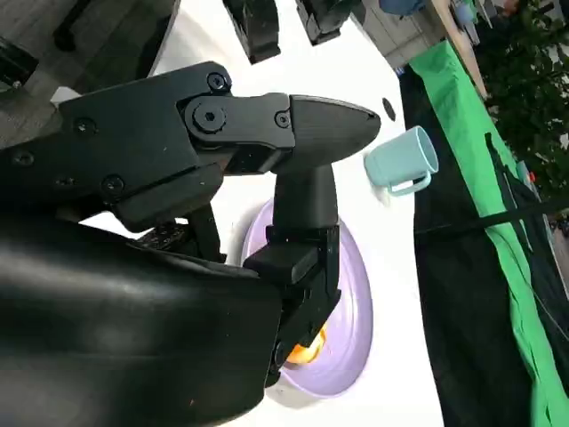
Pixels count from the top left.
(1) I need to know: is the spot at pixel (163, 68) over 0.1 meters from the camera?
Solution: yes
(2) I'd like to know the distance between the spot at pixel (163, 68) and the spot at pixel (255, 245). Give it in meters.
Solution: 0.171 meters
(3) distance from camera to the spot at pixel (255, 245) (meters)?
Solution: 0.288 meters
